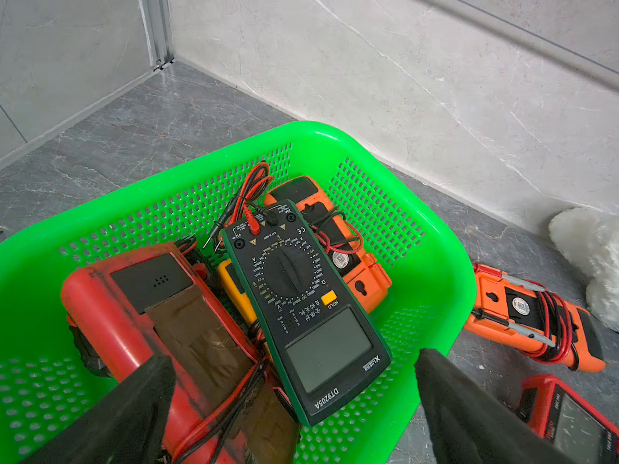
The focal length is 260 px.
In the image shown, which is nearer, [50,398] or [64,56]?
[50,398]

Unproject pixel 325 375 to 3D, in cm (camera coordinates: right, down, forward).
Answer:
(1.2, 10.3, 20.5)

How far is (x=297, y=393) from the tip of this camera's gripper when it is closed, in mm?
119

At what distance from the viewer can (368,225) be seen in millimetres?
351

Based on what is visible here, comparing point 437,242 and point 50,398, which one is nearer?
point 50,398

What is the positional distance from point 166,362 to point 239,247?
15.8 cm

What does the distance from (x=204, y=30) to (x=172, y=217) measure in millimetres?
400

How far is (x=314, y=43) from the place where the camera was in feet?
1.36

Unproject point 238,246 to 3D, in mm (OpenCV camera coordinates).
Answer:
(-66, 12, 238)

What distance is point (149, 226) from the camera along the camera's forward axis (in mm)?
234

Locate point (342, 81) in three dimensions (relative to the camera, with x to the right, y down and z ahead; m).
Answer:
(0.056, -0.243, 0.441)

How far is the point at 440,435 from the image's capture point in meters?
0.08

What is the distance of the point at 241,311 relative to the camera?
0.824 ft

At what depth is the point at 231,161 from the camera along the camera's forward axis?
10.38 inches

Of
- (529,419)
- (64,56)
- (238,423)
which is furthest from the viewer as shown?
(64,56)

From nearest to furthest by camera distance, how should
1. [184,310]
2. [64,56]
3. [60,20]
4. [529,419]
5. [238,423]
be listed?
[238,423] → [184,310] → [529,419] → [60,20] → [64,56]

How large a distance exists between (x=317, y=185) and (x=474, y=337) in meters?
0.27

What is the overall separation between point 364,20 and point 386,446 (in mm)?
462

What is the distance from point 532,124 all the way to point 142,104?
0.60m

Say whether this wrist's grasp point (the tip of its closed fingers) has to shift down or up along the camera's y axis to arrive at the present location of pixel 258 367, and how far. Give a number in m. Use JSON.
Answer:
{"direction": "down", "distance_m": 0.050}

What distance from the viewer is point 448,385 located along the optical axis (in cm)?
7.5

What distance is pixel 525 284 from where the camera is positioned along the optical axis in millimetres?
358

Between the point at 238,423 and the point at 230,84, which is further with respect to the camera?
the point at 230,84

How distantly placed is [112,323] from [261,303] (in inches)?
4.07

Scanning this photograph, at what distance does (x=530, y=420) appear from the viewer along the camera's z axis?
0.27 m

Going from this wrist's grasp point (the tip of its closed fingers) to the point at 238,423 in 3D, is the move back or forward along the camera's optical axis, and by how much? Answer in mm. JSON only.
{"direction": "forward", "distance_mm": 72}

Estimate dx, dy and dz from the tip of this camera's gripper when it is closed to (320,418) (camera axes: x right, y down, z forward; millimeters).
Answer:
(13, 80, 97)
